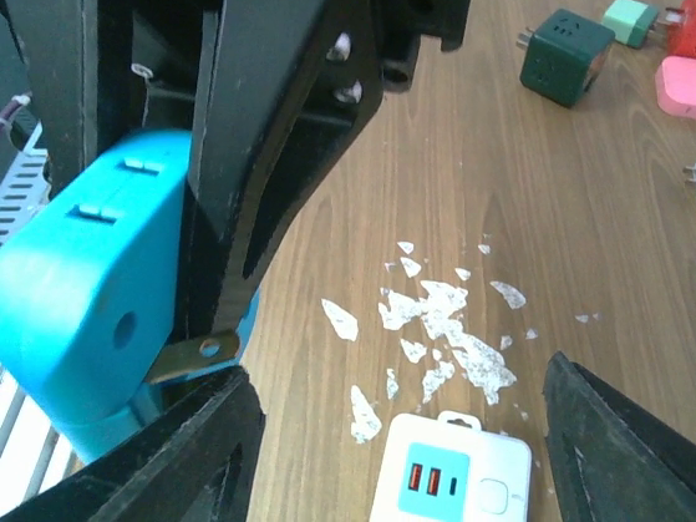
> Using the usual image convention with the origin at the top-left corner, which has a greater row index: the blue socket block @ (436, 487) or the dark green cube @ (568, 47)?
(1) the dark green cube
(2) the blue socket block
2
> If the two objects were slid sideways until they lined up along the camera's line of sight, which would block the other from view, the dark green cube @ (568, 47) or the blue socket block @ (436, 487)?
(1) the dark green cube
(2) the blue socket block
2
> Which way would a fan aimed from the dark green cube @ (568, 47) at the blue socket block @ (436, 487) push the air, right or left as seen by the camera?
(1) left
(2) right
1
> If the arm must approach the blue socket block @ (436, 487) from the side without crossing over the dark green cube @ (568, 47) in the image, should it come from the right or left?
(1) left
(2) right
1
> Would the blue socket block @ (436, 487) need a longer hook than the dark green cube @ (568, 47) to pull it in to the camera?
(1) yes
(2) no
2
